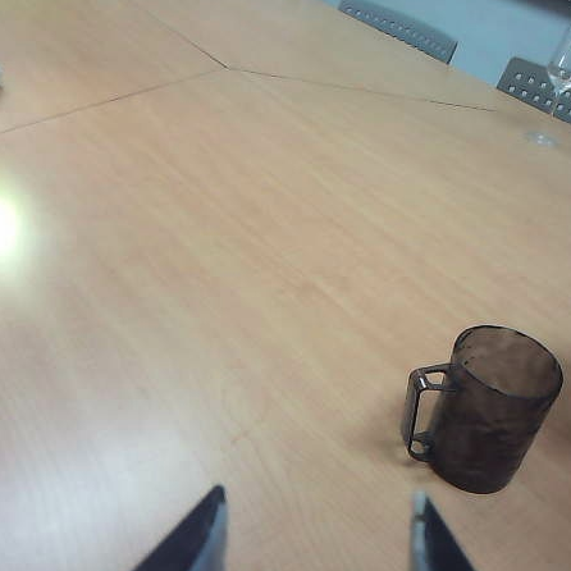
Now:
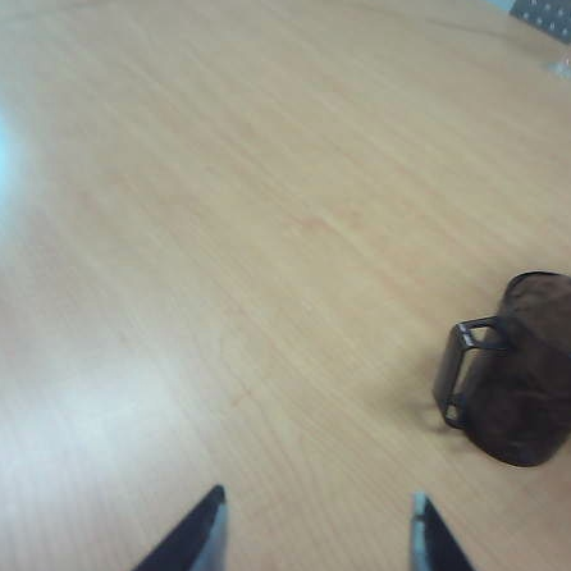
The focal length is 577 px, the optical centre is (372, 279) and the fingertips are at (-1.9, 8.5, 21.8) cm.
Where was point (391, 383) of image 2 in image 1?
[367, 424]
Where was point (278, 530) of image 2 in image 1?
[266, 544]
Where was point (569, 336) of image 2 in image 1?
[517, 379]
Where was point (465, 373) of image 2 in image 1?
[426, 412]
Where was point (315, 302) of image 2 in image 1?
[305, 356]
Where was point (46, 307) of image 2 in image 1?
[80, 366]
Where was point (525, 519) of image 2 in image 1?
[477, 537]
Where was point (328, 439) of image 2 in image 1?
[311, 471]
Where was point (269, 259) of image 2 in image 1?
[267, 320]
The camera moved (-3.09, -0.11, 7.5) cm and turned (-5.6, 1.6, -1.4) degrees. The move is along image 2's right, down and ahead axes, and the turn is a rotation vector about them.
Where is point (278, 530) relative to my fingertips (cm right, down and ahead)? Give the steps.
Same point in image 1: (266, 544)
Lens distortion: small
Corrected for the turn = (266, 544) rotated by (5.6, -1.6, 1.4) degrees = (248, 477)
Shift in y = 477 − 530 = -53 px
Pixels from centre = 477 − 279 = 198 px
Depth = (focal length × move down − pixels from centre × move ahead) / shift = (577 × (-0.11) − 198 × 7.5) / (-53) = (-63.47 − 1485) / (-53) = -1548.47 / (-53) = 29.2 cm
Right of the camera = (x − centre x) × depth / focal length = (278 − 372) × 29.2 / 577 = -4.8 cm
Down from the camera = (y − centre y) × depth / focal length = (530 − 279) × 29.2 / 577 = 12.7 cm
From the fingertips = (right, down, depth) − fingertips = (-4.8, 12.7, 29.2) − (-1.9, 8.5, 21.8) = (-2.9, 4.2, 7.4) cm
Between the fingers? no
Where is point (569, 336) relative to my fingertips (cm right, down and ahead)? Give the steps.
Same point in image 1: (517, 379)
Lens distortion: small
Corrected for the turn = (517, 379) rotated by (5.6, -1.6, 1.4) degrees = (497, 324)
Shift in x = 497 − 569 = -72 px
Pixels from centre = 497 − 372 = 125 px
Depth = (focal length × move right − pixels from centre × move ahead) / shift = (577 × (-3.09) − 125 × 7.5) / (-72) = (-1782.93 − 937.5) / (-72) = -2720.43 / (-72) = 37.8 cm
Right of the camera = (x − centre x) × depth / focal length = (569 − 372) × 37.8 / 577 = 12.9 cm
Down from the camera = (y − centre y) × depth / focal length = (336 − 279) × 37.8 / 577 = 3.7 cm
From the fingertips = (right, down, depth) − fingertips = (12.9, 3.7, 37.8) − (-1.9, 8.5, 21.8) = (14.8, -4.8, 16.0) cm
Between the fingers? no
